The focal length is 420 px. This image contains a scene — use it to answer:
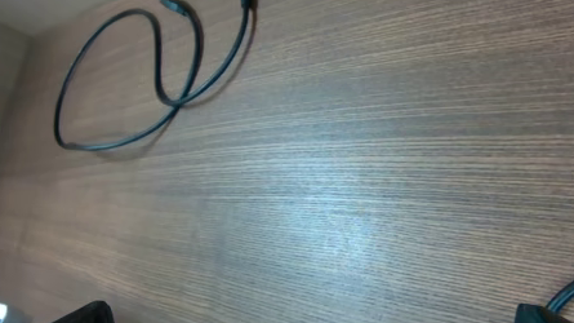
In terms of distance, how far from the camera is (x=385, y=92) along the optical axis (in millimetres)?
284

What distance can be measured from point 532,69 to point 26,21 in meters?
0.834

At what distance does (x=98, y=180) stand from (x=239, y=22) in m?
0.252

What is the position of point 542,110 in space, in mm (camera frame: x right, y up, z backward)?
(138, 28, -215)

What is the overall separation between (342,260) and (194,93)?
23.7cm

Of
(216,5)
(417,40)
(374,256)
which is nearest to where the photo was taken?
(374,256)

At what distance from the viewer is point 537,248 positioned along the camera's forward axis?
7.80 inches

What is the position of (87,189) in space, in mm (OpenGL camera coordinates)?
(-238, -34, -519)

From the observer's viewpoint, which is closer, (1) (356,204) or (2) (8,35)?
(1) (356,204)

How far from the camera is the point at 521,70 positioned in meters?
0.228

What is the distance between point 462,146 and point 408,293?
0.091 m

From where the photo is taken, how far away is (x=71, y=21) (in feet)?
2.367

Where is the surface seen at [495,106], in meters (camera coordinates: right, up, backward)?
(0.120, 0.032, -0.232)

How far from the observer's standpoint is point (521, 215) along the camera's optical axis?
0.207 m

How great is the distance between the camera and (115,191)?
1.554ft

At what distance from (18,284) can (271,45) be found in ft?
1.535

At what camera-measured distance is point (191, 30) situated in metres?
0.470

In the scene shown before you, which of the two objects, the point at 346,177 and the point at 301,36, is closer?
the point at 346,177

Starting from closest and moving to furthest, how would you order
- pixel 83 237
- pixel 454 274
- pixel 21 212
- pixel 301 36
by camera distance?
pixel 454 274 → pixel 301 36 → pixel 83 237 → pixel 21 212

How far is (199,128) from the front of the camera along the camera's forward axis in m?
0.409

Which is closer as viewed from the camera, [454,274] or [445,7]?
[454,274]

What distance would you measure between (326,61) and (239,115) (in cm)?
9.6

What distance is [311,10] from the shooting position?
354 millimetres
